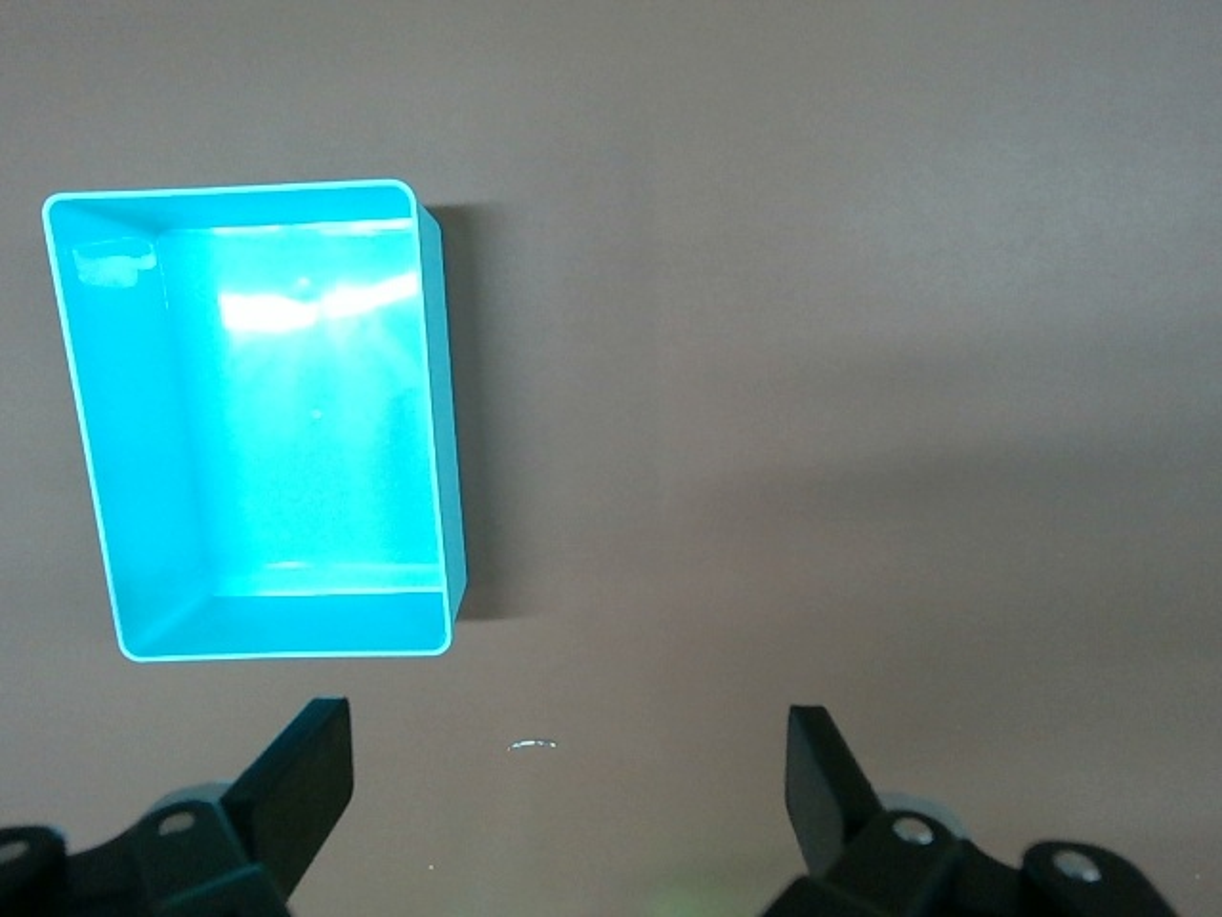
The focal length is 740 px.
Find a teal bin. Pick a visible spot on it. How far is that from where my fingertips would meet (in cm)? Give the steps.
Where the fingertips would meet: at (570, 746), depth ≈ 16.4 cm
Teal bin: at (256, 339), depth ≈ 58.4 cm
Forward = object depth - fingertip depth = 58.4 - 16.4 = 42.0 cm
Right of the fingertips ≈ -27.5 cm
Down from the fingertips ≈ -16.3 cm
Total distance = sqrt(forward^2 + right^2 + down^2) = sqrt(42.0^2 + (-27.5)^2 + (-16.3)^2) = 52.8 cm
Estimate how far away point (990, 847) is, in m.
0.668
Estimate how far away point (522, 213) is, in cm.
56.4
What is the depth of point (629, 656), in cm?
63.4
